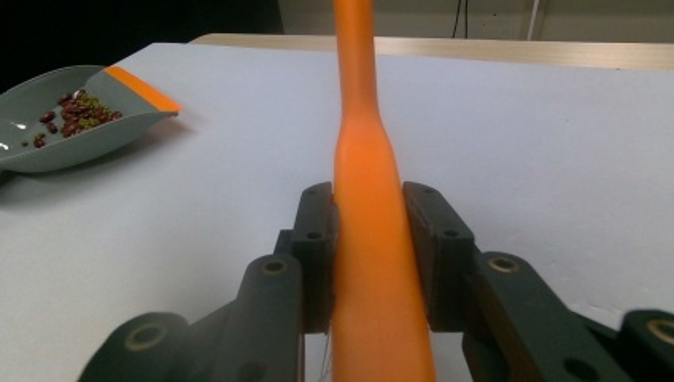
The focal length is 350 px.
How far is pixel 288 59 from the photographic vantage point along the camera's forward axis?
39.3cm

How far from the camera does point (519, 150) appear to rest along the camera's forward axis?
216 mm

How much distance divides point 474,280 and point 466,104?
0.22m

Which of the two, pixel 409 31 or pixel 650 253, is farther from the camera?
pixel 409 31

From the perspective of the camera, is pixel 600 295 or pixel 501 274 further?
pixel 600 295

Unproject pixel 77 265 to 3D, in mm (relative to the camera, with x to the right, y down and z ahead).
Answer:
(-156, 45, 206)

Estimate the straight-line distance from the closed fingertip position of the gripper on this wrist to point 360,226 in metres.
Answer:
0.02

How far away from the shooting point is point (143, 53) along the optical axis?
51.1 cm

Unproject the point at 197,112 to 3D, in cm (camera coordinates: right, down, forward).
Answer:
(-13.4, -7.5, 33.3)

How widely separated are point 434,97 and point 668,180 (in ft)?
0.51

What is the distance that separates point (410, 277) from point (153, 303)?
0.15 meters

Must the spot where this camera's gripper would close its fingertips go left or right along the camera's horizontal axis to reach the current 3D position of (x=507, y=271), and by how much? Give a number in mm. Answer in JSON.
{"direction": "right", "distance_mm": 25}

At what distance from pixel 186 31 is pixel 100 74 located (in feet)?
2.18

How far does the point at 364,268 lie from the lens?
0.279ft

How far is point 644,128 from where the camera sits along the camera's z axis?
21.2 cm

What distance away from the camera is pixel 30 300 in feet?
0.63

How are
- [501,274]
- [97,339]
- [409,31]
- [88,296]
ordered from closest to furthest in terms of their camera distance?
[501,274], [97,339], [88,296], [409,31]

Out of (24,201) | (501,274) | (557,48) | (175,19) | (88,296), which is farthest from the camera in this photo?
(175,19)

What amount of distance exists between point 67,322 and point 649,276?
27.4 cm

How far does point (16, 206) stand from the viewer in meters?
0.26

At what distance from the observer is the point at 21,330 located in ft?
0.58

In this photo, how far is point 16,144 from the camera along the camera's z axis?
0.34m

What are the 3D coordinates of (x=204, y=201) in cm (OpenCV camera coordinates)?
(-8.8, 0.8, 23.0)

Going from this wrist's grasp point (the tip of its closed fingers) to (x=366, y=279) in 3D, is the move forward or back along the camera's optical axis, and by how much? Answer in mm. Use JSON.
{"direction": "back", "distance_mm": 29}

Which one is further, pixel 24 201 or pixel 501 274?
pixel 24 201

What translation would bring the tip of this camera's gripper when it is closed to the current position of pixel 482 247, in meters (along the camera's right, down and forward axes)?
(0.062, 0.021, 0.056)

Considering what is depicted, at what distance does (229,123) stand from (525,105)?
23.9cm
